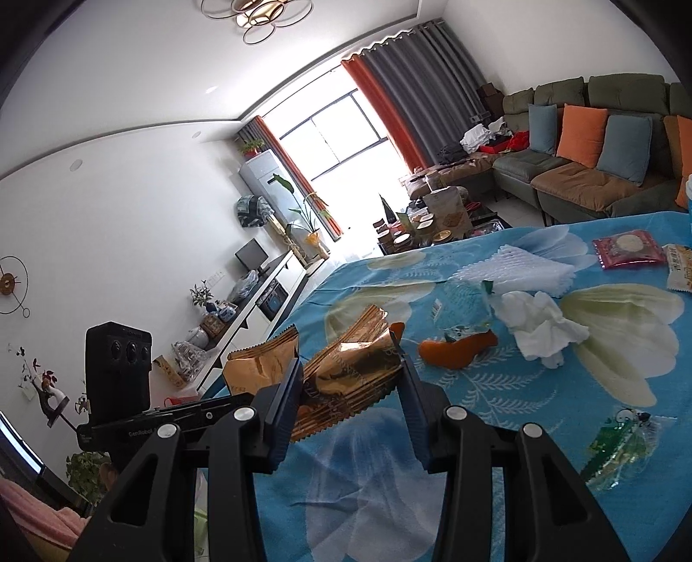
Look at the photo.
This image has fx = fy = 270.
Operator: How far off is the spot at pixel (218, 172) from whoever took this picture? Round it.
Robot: That's 2.8 meters.
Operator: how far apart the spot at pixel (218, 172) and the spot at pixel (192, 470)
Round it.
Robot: It comes to 3.6 meters.
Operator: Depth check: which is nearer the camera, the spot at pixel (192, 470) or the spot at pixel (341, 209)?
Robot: It's the spot at pixel (192, 470).
